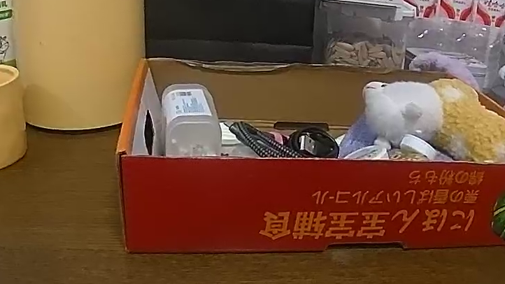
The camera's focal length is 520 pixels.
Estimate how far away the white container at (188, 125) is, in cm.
39.0
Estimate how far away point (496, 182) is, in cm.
31.5
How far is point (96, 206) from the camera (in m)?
0.398
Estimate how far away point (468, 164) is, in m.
0.308
